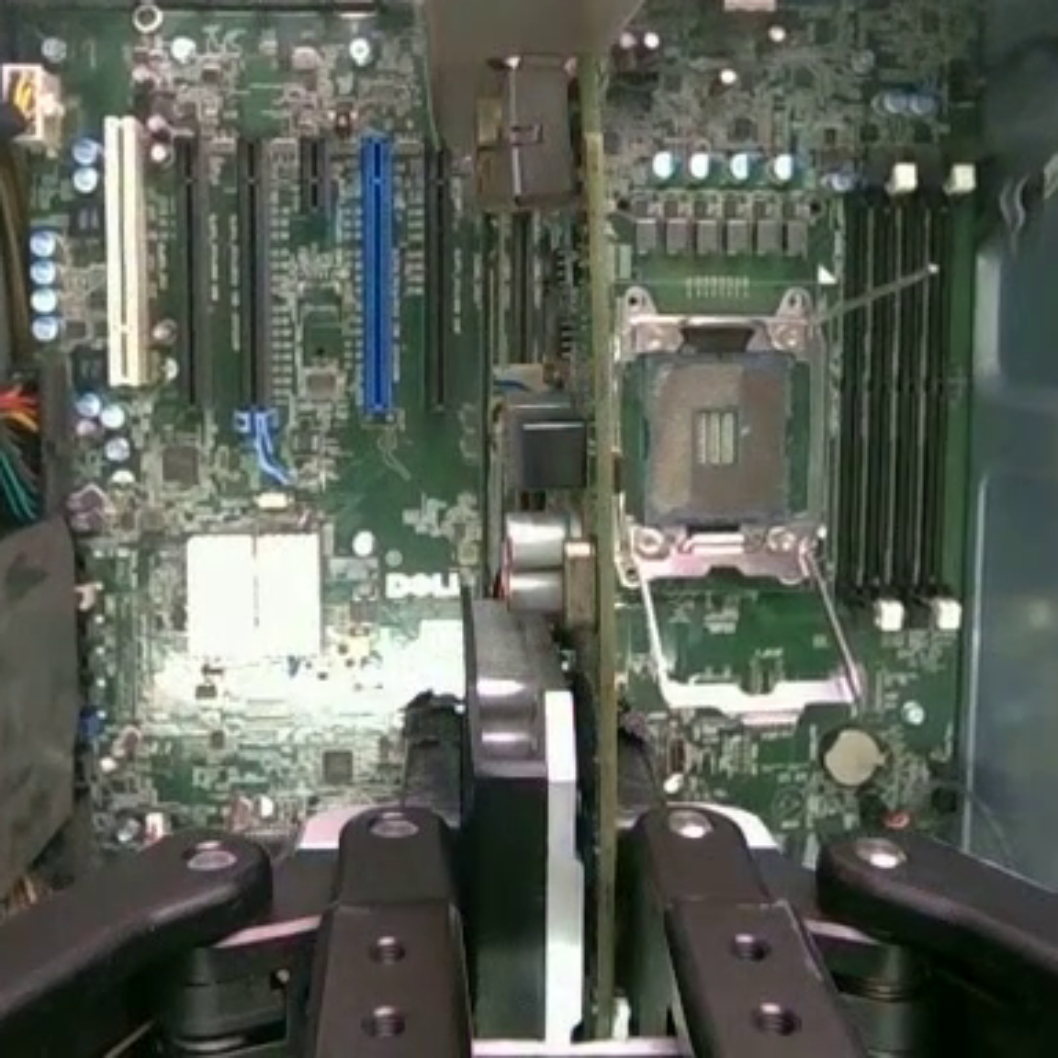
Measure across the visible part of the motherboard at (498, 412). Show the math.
True span: about 30.4 cm
Opposite edges: (72, 435), (964, 389)
Span in the image = sqrt((964 - 72)^2 + (435 - 389)^2) = 893 px
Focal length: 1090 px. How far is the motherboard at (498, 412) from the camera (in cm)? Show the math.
Distance from the camera = focal length * true span / span in the image = 1090 * 30.4 / 893 = 37.1 cm
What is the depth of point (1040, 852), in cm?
33.7
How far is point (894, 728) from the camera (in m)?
0.386
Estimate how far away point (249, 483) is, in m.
0.366
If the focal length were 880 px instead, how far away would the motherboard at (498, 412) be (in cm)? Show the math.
Distance from the camera = focal length * true span / span in the image = 880 * 30.4 / 893 = 30.0 cm
